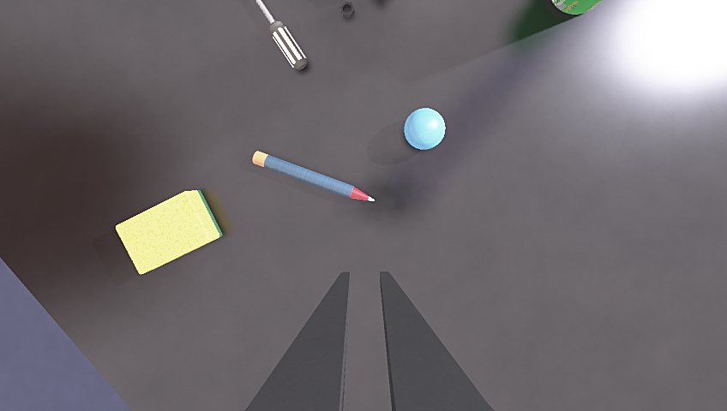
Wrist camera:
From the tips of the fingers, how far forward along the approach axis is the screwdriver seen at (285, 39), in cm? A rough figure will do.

Estimated 29 centimetres.

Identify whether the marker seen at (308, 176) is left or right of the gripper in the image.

Should be left.

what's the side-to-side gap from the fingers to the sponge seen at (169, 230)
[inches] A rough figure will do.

It's 8 inches to the left.

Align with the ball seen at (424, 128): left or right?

It's right for the ball seen at (424, 128).

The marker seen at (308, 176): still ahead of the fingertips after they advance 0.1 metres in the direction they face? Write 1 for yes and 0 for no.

1

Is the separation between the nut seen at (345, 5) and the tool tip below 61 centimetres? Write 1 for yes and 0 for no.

1

